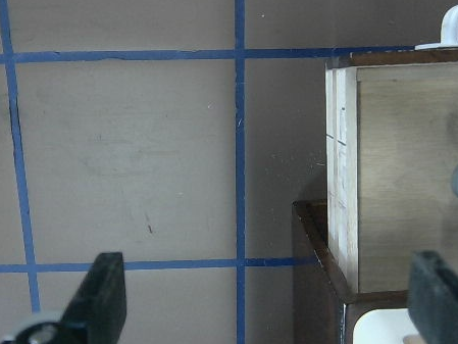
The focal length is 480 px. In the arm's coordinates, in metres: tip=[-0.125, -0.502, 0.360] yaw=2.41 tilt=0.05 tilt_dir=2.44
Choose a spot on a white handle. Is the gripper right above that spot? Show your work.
White handle: at (450, 32)
Spot straight below the gripper: (234, 109)
Offset right in the picture ≈ 0.156 m
Offset up in the picture ≈ 0.074 m
Picture right, in the arm's axes = (cos(yaw), sin(yaw)) = (cos(2.41), sin(2.41)) = (-0.744, 0.668)
Picture up, in the arm's axes = (-sin(yaw), cos(yaw)) = (-0.668, -0.744)
Move = offset right × picture right + offset up × picture up = 0.156 × (-0.744, 0.668) + 0.074 × (-0.668, -0.744) = (-0.165, 0.049) m
New position = tip + move = (-0.125, -0.502) + (-0.165, 0.049) = (-0.290, -0.453) m
Distance to move = √((-0.165)² + 0.049²) = 0.172 m
Lined up (within 0.02 m)? 0.172 ≥ 0.02, so no
